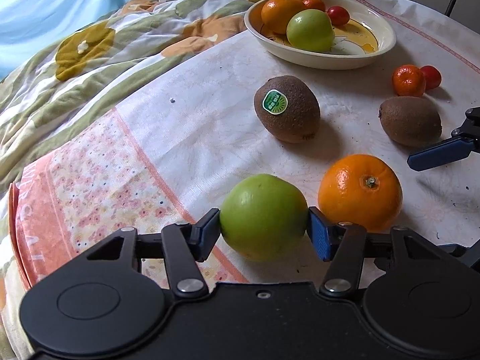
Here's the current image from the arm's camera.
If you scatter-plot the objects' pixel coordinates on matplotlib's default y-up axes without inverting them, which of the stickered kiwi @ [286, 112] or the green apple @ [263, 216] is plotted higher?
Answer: the green apple
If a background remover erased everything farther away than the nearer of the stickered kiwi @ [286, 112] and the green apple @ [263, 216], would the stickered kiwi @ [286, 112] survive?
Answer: no
